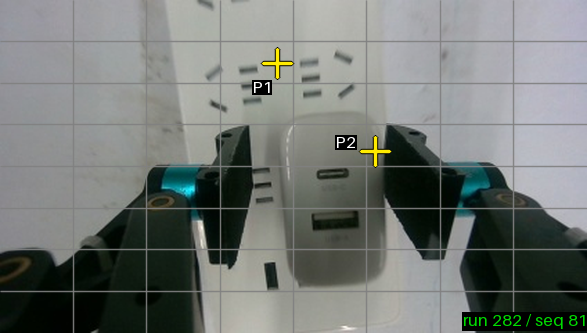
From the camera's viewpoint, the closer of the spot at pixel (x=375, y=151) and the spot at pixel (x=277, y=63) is the spot at pixel (x=375, y=151).
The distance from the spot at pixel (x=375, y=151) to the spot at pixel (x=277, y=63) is 6 cm.
